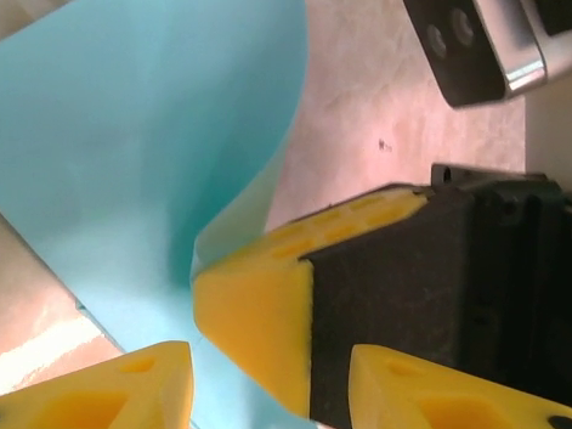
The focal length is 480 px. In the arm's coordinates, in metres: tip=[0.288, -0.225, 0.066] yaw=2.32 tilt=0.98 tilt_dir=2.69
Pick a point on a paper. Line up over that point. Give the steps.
Paper: pixel (118, 123)
Spot straight below the gripper: (109, 304)
Error right in the image ≈ 0.005 m
Error up in the image ≈ 0.046 m
Image right, in the arm's axes = (cos(yaw), sin(yaw)) = (cos(2.32), sin(2.32)) = (-0.681, 0.732)
Image up, in the arm's axes = (-sin(yaw), cos(yaw)) = (-0.732, -0.681)
Move = error right * image right + error up * image up = 0.005 * (-0.681, 0.732) + 0.046 * (-0.732, -0.681) = (-0.037, -0.028) m
New position = tip + move = (0.288, -0.225) + (-0.037, -0.028) = (0.251, -0.253) m
Length of the move = sqrt((-0.037)^2 + (-0.028)^2) = 0.046 m
Lined up before moving (within 0.02 m)? 0.046 >= 0.02, so no
